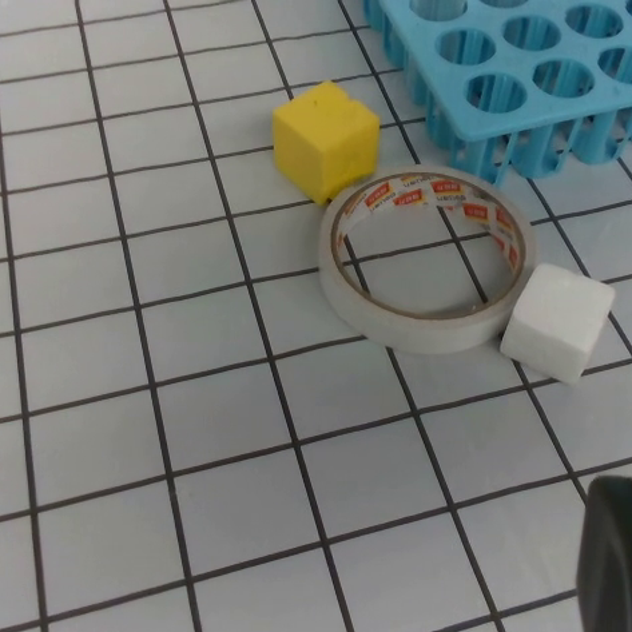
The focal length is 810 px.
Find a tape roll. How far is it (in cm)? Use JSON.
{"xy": [460, 193], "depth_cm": 38.8}
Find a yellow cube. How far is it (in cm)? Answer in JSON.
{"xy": [326, 132], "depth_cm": 37.2}
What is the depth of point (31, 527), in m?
0.30
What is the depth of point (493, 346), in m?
0.35
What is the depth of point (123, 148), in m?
0.42
